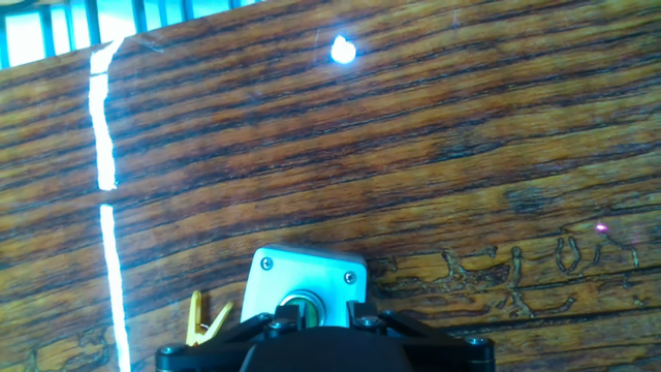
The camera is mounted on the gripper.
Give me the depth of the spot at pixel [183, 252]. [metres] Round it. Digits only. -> 0.37
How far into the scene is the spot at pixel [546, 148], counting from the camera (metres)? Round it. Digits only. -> 0.36
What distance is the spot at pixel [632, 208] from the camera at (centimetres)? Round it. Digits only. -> 35
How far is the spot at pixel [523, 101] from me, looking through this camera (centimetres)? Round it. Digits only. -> 36
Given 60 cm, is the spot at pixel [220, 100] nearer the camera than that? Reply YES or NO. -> YES
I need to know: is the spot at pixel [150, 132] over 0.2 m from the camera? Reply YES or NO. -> YES
